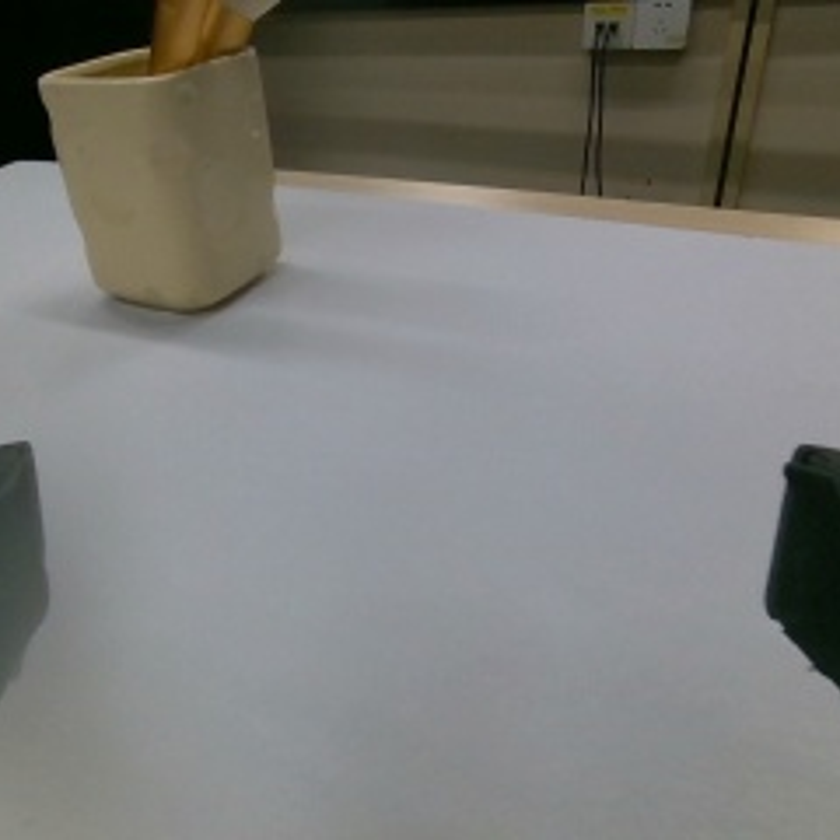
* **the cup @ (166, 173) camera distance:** 13 in
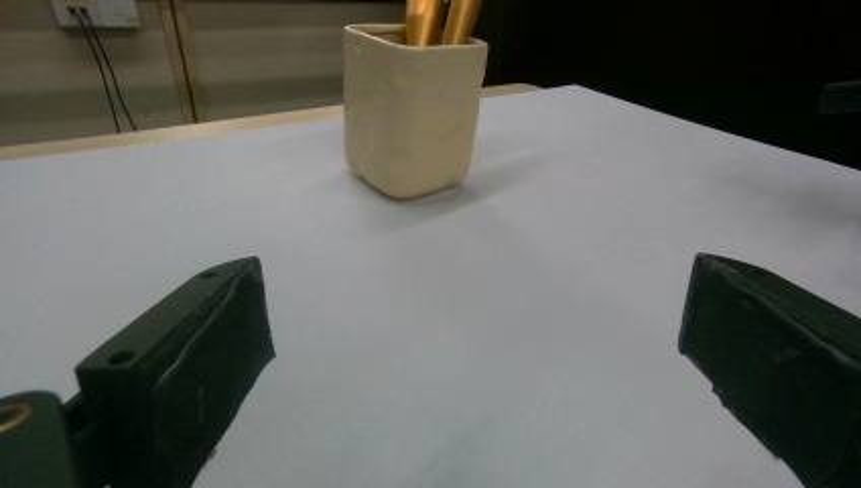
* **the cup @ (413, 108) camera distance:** 11 in
